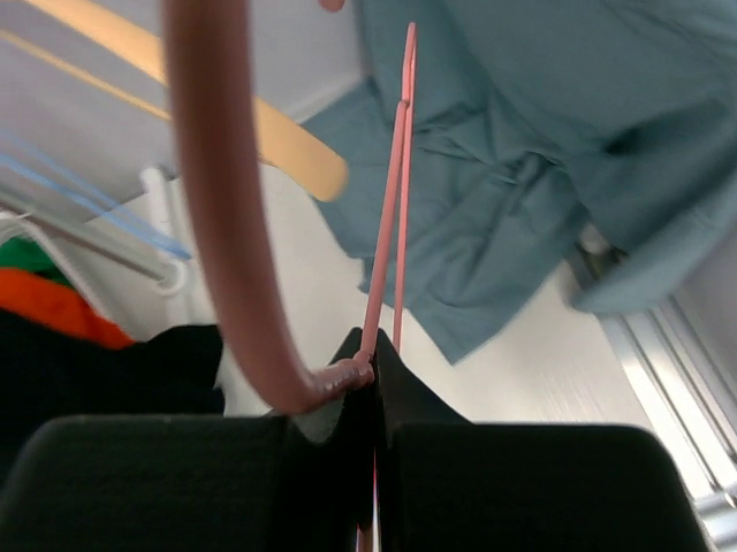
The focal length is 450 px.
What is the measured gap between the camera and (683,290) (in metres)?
0.465

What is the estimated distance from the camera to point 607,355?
19.39 inches

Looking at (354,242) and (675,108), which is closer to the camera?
(675,108)

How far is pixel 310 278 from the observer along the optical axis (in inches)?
23.49

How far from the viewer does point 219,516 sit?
3.0cm

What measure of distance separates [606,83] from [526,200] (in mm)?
174

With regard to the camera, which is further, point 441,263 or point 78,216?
point 78,216

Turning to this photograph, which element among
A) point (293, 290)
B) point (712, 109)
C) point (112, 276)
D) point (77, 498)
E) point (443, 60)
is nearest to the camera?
point (77, 498)

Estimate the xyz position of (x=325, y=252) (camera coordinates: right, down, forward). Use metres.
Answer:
(-0.062, -0.032, 0.601)

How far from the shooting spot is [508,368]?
20.20 inches

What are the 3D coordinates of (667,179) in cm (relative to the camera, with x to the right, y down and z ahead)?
(25.1, -8.2, 37.9)

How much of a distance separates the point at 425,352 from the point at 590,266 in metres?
0.216

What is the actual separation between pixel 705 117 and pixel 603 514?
1.290 ft

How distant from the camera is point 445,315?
533 mm

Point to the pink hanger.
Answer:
(219, 207)

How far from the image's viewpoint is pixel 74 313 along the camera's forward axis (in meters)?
0.551

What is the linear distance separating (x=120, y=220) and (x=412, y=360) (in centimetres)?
50.4

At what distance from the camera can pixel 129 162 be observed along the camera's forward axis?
656mm
